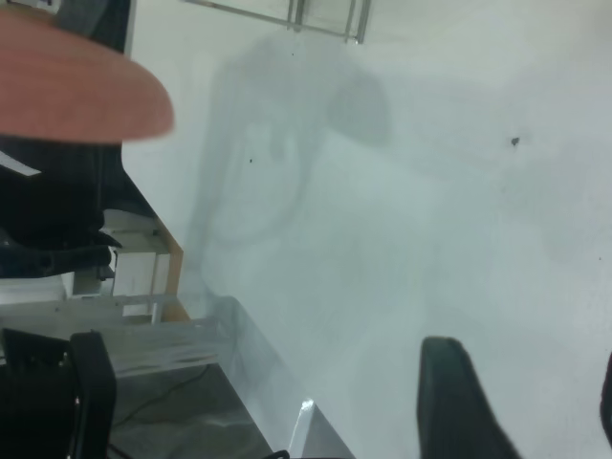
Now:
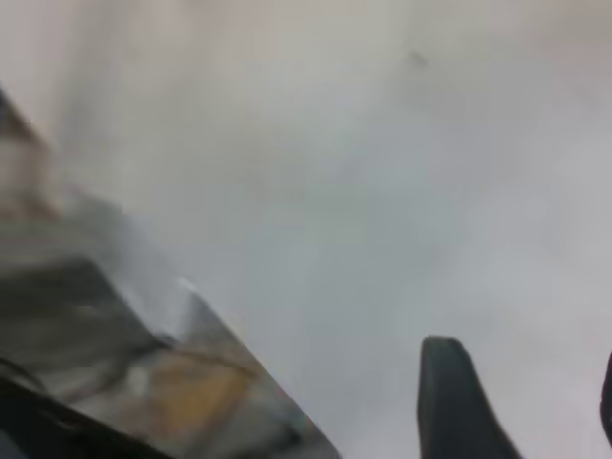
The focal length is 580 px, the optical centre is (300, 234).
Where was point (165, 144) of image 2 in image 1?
[272, 237]
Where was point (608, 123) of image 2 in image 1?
out of view
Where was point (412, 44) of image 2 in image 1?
[506, 126]
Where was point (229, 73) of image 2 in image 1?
[332, 167]
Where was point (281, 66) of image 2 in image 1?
[379, 157]
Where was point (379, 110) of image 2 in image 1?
[474, 192]
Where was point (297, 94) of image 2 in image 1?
[394, 182]
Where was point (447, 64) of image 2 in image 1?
[541, 142]
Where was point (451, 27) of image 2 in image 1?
[545, 106]
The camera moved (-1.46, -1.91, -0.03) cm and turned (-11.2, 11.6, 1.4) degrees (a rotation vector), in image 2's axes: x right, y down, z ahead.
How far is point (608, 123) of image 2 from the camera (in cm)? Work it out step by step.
Match in image 1: out of view, so can't triangulate
Depth by eye ≈ 23.4 cm
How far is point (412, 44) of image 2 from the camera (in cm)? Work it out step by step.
Match in image 1: (506, 126)
Lens distortion: small
Corrected for the turn = (506, 126) rotated by (11.2, -11.6, -1.4) degrees = (384, 7)
Disparity in y = 7 - 44 = -37 px
Pixels from centre = 7 - 234 = -227 px
Depth = (focal length · move down - pixels from centre · move ahead) / disparity = (580 · (-1.91) - (-227) · (-0.03)) / (-37) = (-1107.8 - 6.81) / (-37) = -1114.61 / (-37) = 30.1 cm
